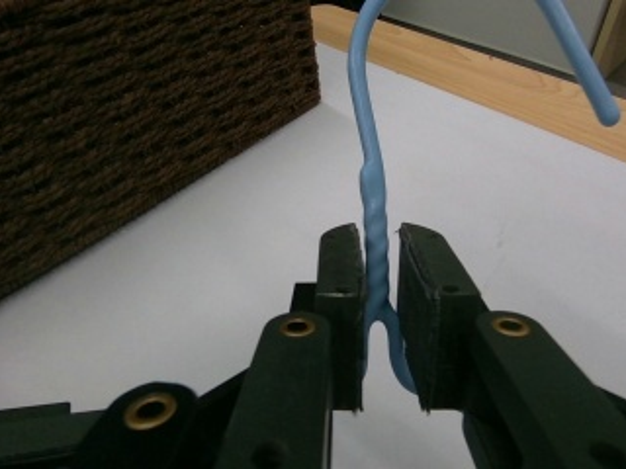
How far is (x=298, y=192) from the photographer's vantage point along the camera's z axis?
10.13 inches

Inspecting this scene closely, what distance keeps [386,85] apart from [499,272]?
0.595 feet

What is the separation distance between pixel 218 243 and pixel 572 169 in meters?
0.206

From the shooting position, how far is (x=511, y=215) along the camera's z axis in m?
0.220

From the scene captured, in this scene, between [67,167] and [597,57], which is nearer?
[67,167]

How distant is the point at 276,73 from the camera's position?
0.915 feet

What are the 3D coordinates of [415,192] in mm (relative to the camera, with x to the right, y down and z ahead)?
(60, -24, 242)

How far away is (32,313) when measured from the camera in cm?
22.8

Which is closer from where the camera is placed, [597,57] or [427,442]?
[427,442]

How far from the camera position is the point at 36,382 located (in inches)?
7.95

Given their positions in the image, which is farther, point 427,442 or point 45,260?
point 45,260

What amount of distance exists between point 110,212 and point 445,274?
0.217 metres

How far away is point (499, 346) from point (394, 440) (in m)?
0.115

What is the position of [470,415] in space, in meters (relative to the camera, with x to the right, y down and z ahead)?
(0.028, 0.032, 0.074)

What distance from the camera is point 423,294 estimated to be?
0.262 feet

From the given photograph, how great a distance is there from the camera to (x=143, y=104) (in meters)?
0.229

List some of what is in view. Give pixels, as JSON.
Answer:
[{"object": "hook", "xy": [366, 127]}]

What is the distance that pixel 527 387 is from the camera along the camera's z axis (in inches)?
2.10
